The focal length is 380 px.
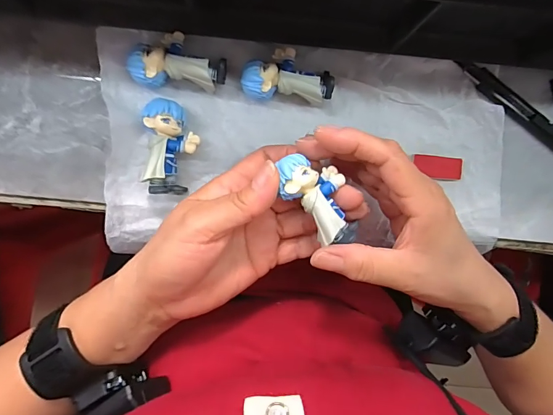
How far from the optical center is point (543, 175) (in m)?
0.293

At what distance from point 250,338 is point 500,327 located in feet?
0.559

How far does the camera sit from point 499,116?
0.275 metres

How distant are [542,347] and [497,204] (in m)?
0.110

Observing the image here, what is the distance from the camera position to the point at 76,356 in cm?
23.1

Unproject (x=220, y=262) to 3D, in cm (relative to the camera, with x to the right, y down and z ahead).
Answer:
(-3.4, 3.4, 23.9)

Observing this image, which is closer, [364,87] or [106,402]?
[106,402]

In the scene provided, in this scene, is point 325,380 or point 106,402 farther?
point 106,402

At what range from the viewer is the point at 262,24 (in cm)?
25.2

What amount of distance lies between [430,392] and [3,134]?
0.312m

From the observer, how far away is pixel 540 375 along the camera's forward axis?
0.264m

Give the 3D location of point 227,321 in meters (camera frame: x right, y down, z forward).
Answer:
(-0.035, 0.082, 0.280)

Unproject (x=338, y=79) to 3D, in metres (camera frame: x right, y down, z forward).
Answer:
(0.047, -0.094, 0.279)

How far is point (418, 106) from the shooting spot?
280mm

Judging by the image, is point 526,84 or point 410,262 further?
point 526,84

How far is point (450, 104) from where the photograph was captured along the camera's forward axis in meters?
0.280

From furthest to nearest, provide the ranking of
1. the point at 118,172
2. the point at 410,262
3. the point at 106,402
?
the point at 118,172, the point at 106,402, the point at 410,262

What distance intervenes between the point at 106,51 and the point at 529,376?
1.230ft

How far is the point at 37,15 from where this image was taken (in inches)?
9.88

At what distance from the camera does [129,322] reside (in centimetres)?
23.2

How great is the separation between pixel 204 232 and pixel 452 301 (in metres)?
0.154

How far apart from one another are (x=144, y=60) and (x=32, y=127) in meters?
0.090

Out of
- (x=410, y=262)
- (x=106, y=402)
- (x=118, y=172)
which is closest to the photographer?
(x=410, y=262)
